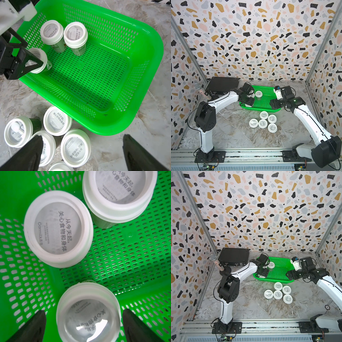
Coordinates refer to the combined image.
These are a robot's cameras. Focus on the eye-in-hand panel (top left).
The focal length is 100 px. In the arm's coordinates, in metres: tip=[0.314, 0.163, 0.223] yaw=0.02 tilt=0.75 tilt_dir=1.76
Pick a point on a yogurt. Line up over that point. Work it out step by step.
Yogurt: pixel (57, 120)
Going straight down, the gripper lands at: (91, 126)
Error right in the image ~ -0.089 m
Error up in the image ~ 0.008 m
Image right, in the arm's axes = (cos(yaw), sin(yaw)) = (cos(0.02), sin(0.02)) = (1.000, 0.020)
Image up, in the arm's axes = (-sin(yaw), cos(yaw)) = (-0.020, 1.000)
Move = error right * image right + error up * image up = -0.089 * (1.000, 0.020) + 0.008 * (-0.020, 1.000) = (-0.089, 0.006) m
Goal = tip + move = (0.314, 0.163) + (-0.089, 0.006) = (0.225, 0.169) m
Length of the move = sqrt((-0.089)**2 + 0.006**2) = 0.089 m
Lined up before moving (within 0.02 m)? 0.089 >= 0.02, so no
